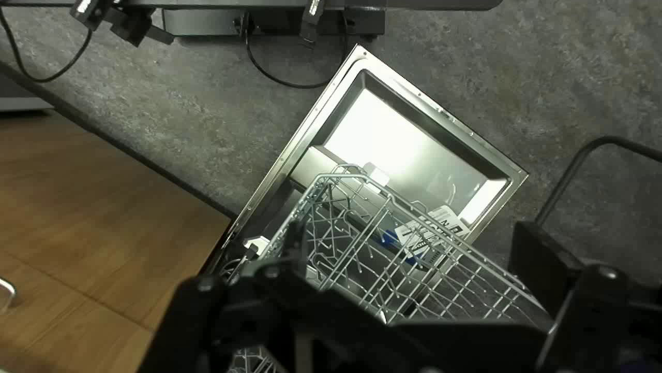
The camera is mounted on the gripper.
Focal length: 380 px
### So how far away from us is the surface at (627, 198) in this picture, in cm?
Around 136.5 centimeters

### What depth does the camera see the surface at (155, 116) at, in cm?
Around 120.6 centimeters

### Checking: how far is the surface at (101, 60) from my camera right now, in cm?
Around 116.1 centimeters

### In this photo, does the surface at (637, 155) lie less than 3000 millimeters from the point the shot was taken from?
Yes

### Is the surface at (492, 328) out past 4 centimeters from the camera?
Yes

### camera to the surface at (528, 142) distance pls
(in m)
Around 1.292 meters

